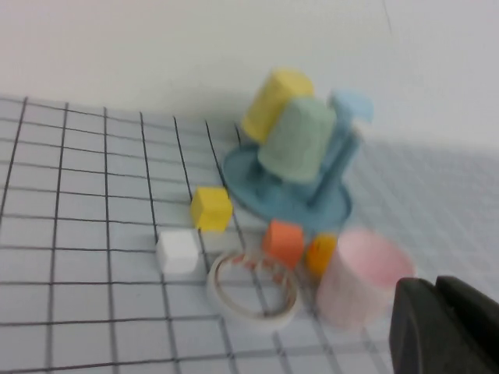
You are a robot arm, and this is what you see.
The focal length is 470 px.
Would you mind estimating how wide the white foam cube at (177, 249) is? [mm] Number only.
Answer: 40
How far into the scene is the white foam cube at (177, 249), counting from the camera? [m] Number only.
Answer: 0.447
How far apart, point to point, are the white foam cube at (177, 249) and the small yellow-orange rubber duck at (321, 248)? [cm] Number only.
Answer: 15.6
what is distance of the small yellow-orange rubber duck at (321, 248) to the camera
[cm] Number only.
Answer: 50.5
